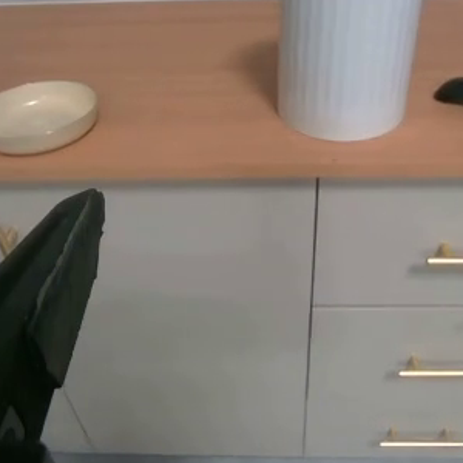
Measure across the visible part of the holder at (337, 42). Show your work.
Actual size ≈ 12.2 cm
Opposite edges: (280, 42), (415, 42)
Apparent size = 415 − 280 = 135 px
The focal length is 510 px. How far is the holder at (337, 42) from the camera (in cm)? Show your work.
Distance from the camera = focal length × actual size / apparent size = 510 × 12.2 / 135 = 46.1 cm
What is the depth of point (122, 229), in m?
0.538
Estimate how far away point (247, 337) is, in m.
0.664
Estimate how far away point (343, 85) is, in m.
0.454
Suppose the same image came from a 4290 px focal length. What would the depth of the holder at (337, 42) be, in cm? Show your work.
Distance from the camera = focal length × actual size / apparent size = 4290 × 12.2 / 135 = 387.7 cm
